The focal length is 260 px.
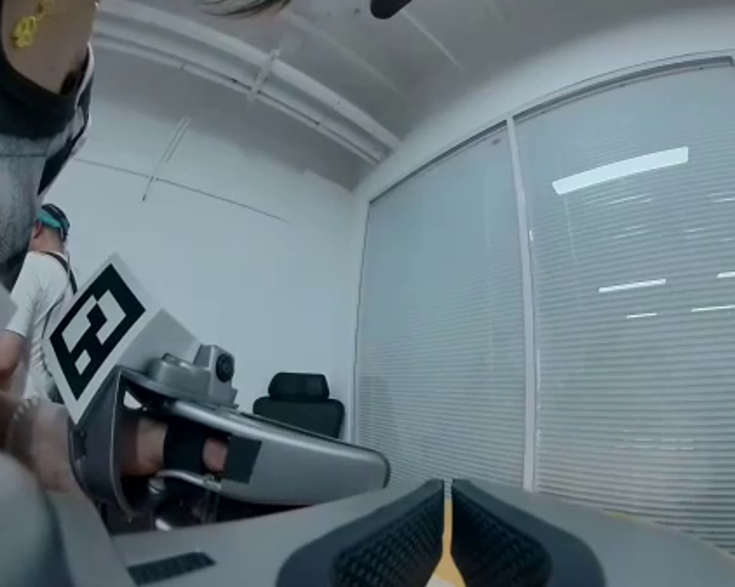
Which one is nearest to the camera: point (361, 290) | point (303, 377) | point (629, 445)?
point (629, 445)

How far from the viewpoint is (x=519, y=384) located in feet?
2.45

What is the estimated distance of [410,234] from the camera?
1.47 m

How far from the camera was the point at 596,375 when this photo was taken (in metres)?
0.55

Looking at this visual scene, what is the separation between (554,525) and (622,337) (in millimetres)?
824

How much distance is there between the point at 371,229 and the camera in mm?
1812

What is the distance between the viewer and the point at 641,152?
56.1 cm

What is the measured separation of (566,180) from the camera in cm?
78.9

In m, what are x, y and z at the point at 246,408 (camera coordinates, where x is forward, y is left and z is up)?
(1.391, 0.706, -0.606)

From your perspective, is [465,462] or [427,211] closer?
[465,462]

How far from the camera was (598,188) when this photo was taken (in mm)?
679

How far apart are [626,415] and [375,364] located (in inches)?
46.95

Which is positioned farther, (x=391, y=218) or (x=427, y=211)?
(x=391, y=218)

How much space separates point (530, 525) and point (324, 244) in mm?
1921

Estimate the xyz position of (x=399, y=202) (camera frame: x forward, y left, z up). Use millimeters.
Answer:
(1639, -183, 568)

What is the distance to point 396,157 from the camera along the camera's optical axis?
1.81 m

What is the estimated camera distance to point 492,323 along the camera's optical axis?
2.987ft

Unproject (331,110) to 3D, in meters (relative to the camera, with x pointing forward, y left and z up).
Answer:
(1.622, 0.280, 1.169)

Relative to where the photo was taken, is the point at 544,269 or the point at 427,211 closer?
the point at 544,269

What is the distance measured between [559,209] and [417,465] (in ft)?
4.02

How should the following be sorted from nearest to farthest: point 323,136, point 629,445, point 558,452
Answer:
1. point 629,445
2. point 558,452
3. point 323,136

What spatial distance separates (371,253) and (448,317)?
799 mm

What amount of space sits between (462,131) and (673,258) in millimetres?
1254
